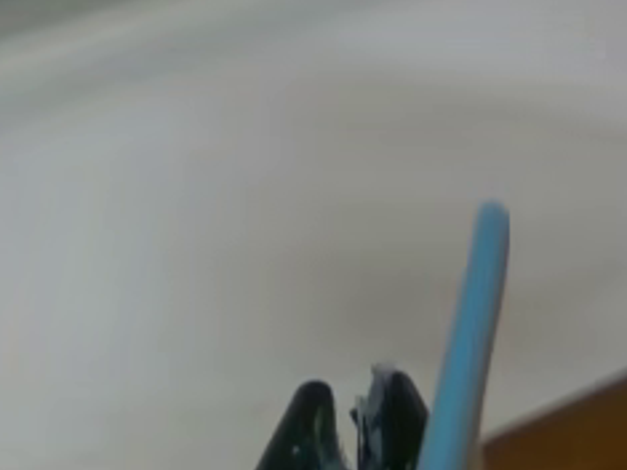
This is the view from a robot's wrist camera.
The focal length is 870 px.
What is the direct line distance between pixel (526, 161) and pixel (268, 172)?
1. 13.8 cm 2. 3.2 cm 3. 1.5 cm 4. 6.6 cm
1. 13.8 cm
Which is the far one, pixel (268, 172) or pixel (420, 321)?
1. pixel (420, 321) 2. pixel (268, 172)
1. pixel (420, 321)
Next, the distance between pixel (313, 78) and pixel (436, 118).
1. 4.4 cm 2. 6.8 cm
2. 6.8 cm
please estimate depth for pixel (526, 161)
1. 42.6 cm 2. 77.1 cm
1. 42.6 cm
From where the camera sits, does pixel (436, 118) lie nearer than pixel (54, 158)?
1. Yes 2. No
2. No
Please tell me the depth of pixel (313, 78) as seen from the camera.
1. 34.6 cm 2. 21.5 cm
1. 34.6 cm
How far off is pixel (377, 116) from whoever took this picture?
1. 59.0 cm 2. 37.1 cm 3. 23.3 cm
2. 37.1 cm
